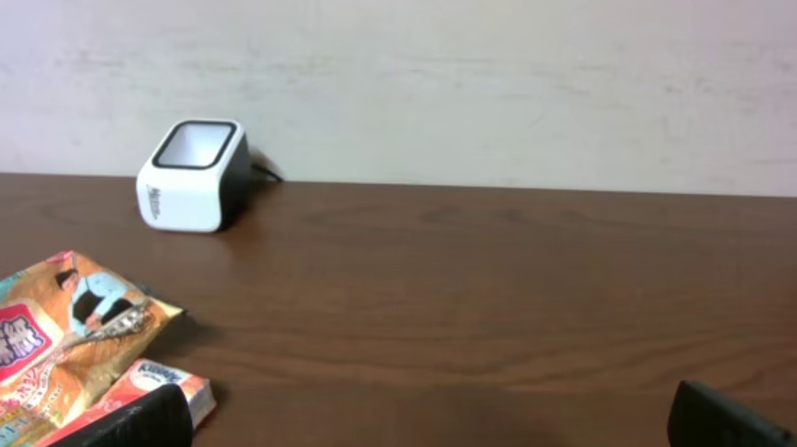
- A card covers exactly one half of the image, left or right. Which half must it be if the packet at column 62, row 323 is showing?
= right
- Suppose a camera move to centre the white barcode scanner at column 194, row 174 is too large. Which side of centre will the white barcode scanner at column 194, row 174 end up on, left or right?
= right
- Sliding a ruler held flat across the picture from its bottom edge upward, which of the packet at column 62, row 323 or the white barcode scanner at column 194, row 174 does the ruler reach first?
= the packet
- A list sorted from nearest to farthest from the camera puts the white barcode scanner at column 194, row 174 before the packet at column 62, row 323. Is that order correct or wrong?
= wrong
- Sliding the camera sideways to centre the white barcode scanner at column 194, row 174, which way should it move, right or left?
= left
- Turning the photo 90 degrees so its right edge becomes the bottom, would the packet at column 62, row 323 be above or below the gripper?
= above
